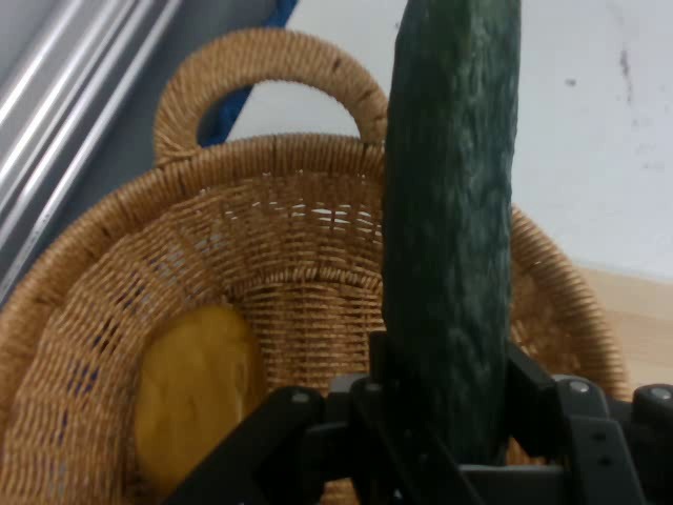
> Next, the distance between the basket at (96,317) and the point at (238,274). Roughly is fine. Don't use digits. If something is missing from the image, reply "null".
seven centimetres
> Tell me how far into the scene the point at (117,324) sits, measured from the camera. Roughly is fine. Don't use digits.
twenty-nine centimetres
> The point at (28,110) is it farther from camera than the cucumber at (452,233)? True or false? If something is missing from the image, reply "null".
true
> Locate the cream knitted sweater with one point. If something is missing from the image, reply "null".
null
